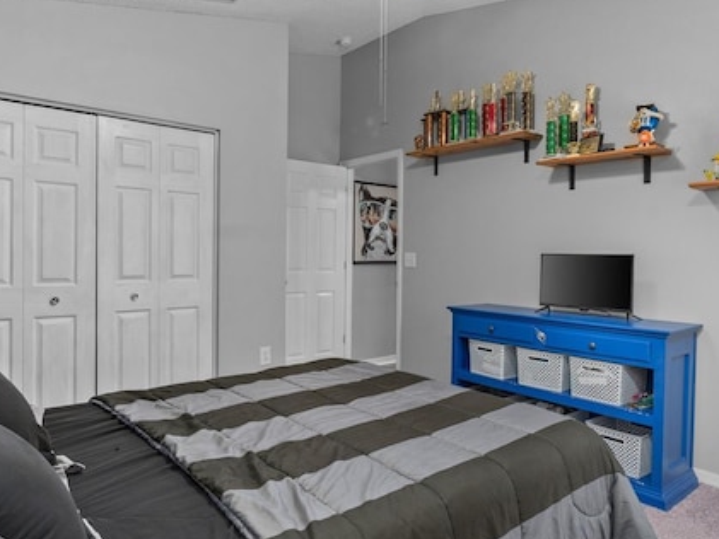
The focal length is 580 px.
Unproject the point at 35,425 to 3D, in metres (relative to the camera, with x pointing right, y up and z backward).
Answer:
(-0.87, -0.42, -1.55)

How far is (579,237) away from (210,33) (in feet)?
9.21

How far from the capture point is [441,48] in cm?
438

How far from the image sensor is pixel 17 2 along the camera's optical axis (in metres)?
3.19

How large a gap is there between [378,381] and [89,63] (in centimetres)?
264

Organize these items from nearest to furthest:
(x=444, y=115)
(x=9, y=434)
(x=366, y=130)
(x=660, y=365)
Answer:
1. (x=9, y=434)
2. (x=660, y=365)
3. (x=444, y=115)
4. (x=366, y=130)

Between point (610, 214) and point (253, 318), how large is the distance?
98.1 inches

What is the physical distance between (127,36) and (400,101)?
2165 mm

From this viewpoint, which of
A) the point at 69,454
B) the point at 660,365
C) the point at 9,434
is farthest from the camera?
the point at 660,365

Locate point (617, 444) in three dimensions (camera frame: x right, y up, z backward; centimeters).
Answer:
(135, -91, -304)

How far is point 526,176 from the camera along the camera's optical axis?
3.89 metres

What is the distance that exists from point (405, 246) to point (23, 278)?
2.74 meters

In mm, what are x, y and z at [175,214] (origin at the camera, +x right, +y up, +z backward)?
(-1243, 376, -3869)

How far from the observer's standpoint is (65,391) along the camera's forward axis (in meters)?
3.50

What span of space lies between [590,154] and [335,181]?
252 cm

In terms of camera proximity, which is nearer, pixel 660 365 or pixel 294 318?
pixel 660 365

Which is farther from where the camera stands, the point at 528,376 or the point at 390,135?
the point at 390,135

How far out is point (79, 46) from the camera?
341 cm

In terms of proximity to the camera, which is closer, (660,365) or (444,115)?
(660,365)

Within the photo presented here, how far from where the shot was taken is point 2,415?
4.65 ft

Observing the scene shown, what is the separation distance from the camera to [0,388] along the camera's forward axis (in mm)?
1506

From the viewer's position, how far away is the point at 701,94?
308 cm

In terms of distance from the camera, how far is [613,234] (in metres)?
3.46
